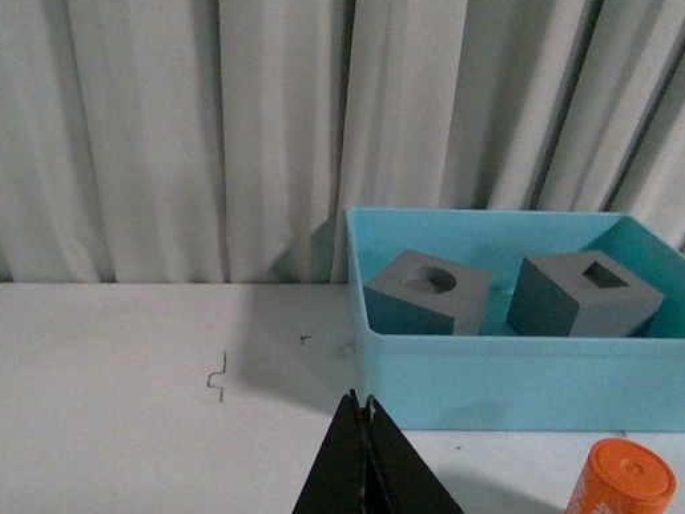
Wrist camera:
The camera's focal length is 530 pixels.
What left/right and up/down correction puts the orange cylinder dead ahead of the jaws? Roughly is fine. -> Right by 174 millimetres, down by 177 millimetres.
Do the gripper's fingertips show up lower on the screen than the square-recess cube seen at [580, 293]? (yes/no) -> Yes.
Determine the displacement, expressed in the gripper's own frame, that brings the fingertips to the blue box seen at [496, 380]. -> Right by 141 millimetres, down by 192 millimetres, forward by 236 millimetres.
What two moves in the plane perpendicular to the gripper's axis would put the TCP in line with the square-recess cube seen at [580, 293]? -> Right by 240 millimetres, down by 169 millimetres.
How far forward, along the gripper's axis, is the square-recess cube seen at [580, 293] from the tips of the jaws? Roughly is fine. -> 324 millimetres.
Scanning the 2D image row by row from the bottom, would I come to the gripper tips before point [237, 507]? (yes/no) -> No.
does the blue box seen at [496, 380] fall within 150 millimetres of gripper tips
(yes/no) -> No.
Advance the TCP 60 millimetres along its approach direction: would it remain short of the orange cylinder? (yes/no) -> Yes.
